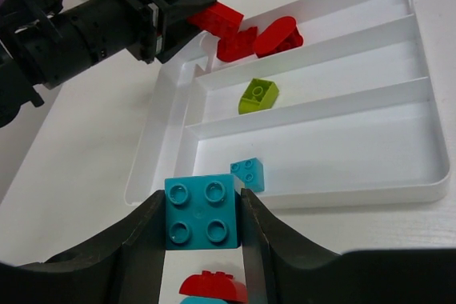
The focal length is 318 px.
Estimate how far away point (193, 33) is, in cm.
38.0
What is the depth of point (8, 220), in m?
0.597
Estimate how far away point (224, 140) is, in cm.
39.7
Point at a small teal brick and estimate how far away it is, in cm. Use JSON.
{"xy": [246, 171], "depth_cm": 33.4}
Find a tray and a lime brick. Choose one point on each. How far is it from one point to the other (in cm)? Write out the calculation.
Tray: at (342, 195), depth: about 27.1 cm
Lime brick: at (258, 95), depth: about 37.4 cm
Difference across the image: about 12.0 cm
Depth difference = 37.4 - 27.1 = 10.3 cm
Total distance = sqrt(difference across the image^2 + depth difference^2) = sqrt(12.0^2 + 10.3^2) = 15.8 cm
